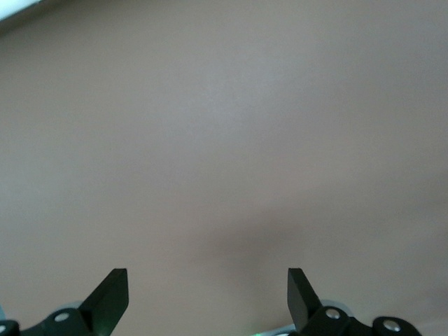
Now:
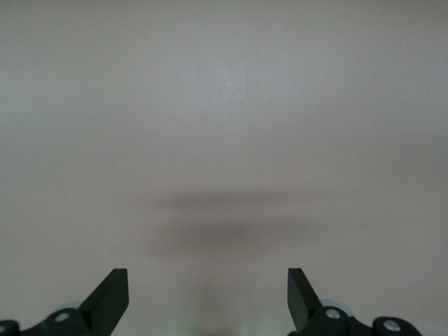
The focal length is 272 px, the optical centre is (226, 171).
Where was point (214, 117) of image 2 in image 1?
[208, 111]
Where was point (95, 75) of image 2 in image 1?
[94, 97]
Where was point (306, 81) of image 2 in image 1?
[287, 58]
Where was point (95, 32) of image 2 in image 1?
[88, 59]
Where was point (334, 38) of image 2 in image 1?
[304, 13]
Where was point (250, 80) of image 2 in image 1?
[234, 70]
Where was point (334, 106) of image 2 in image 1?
[319, 76]
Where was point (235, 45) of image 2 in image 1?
[214, 41]
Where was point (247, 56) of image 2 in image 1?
[227, 48]
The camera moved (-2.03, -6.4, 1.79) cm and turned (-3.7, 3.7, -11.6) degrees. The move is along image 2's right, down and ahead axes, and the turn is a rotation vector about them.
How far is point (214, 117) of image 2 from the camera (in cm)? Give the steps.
In image 1: (208, 111)
Lens distortion: small
With the camera's turn undone = (208, 111) rotated by (3.7, -3.7, 11.6) degrees = (204, 88)
Shift in y = 88 - 117 = -29 px
Pixels from centre = 88 - 171 = -83 px
Depth = (focal length · move down - pixels from centre · move ahead) / shift = (272 · (-6.4) - (-83) · 1.79) / (-29) = (-1740.8 - (-148.57)) / (-29) = -1592.23 / (-29) = 54.9 cm
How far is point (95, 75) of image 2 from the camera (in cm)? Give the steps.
In image 1: (94, 97)
Lens distortion: small
With the camera's turn undone = (94, 97) rotated by (3.7, -3.7, 11.6) degrees = (89, 47)
Shift in y = 47 - 75 = -28 px
Pixels from centre = 47 - 171 = -124 px
Depth = (focal length · move down - pixels from centre · move ahead) / shift = (272 · (-6.4) - (-124) · 1.79) / (-28) = (-1740.8 - (-221.96)) / (-28) = -1518.84 / (-28) = 54.2 cm
